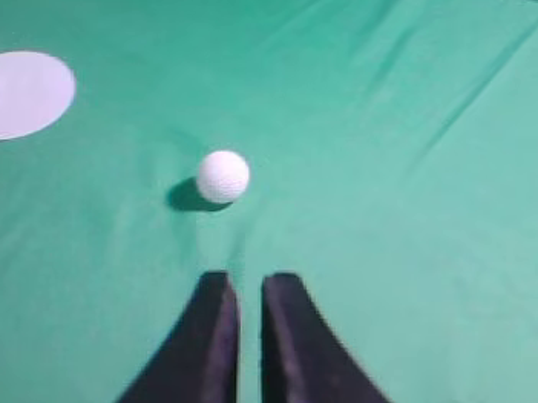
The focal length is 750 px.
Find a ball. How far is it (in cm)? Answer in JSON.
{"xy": [223, 172], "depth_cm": 56.3}
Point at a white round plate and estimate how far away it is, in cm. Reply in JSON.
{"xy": [5, 98], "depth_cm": 71.6}
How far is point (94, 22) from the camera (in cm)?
83.5
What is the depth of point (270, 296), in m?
0.104
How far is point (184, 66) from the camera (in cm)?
74.7
